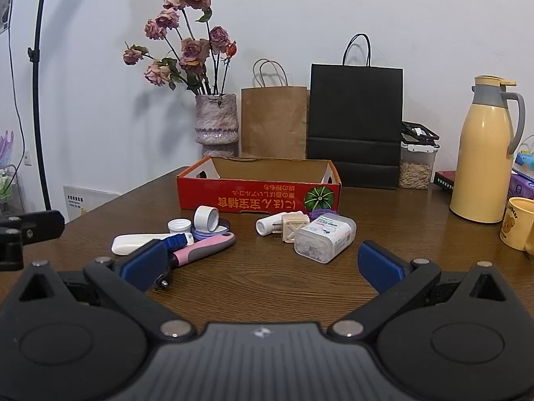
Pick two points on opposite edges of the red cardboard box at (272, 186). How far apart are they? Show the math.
Physical size: about 33.3 cm
Edge pixels: (176, 182), (341, 189)
Size in pixels = sqrt((341 - 176)^2 + (189 - 182)^2) = 165 px
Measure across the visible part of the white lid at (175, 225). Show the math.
Physical size: about 4.2 cm
Edge pixels: (167, 226), (191, 225)
Size in pixels = sqrt((191 - 167)^2 + (226 - 225)^2) = 24 px
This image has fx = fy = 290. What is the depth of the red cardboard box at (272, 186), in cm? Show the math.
Distance from the camera = focal length * physical size / size in pixels = 290 * 33.3 / 165 = 58.5 cm
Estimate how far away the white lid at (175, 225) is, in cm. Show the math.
Distance from the camera = focal length * physical size / size in pixels = 290 * 4.2 / 24 = 50.8 cm
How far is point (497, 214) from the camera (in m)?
0.492
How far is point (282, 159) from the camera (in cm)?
78.7
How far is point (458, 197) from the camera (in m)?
0.557
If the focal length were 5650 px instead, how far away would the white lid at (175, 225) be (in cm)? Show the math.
Distance from the camera = focal length * physical size / size in pixels = 5650 * 4.2 / 24 = 988.8 cm
